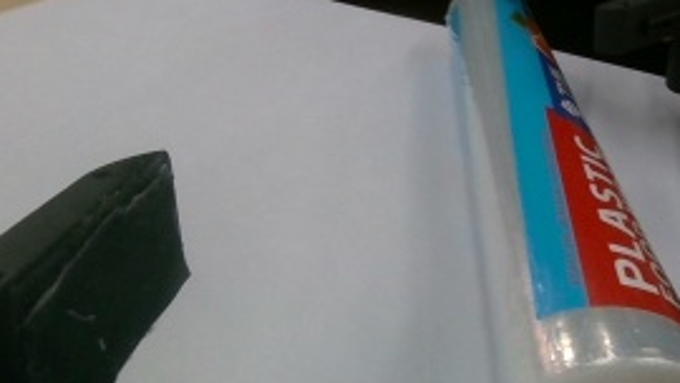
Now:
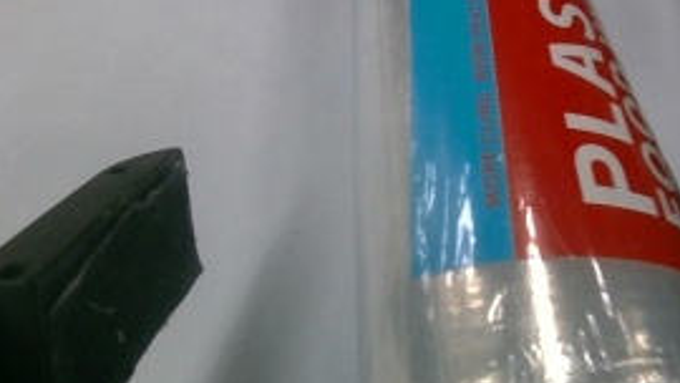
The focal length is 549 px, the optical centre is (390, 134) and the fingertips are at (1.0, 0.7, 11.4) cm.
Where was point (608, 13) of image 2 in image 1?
[633, 197]
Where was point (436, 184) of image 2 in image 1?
[541, 278]
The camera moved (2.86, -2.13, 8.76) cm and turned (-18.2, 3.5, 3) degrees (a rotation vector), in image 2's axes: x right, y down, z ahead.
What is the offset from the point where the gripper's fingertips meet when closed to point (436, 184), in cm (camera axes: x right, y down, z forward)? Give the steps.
Same point in image 1: (541, 278)
Lens distortion: small
Without the rotation = (541, 278) rotated by (18.2, -3.5, -3) degrees = (504, 93)
Shift in y = 93 - 184 = -91 px
Pixels from centre = 93 - 134 = -41 px
Depth = (focal length * move down - pixels from centre * move ahead) / shift = (549 * (-2.13) - (-41) * 8.76) / (-91) = (-1169.37 - (-359.16)) / (-91) = -810.21 / (-91) = 8.9 cm
Right of the camera = (x - centre x) * depth / focal length = (436 - 390) * 8.9 / 549 = 0.7 cm
Down from the camera = (y - centre y) * depth / focal length = (184 - 134) * 8.9 / 549 = 0.8 cm
Offset = (right, down, depth) - fingertips = (0.7, 0.8, 8.9) - (1.0, 0.7, 11.4) = (-0.3, 0.1, -2.5) cm
Between the fingers? yes
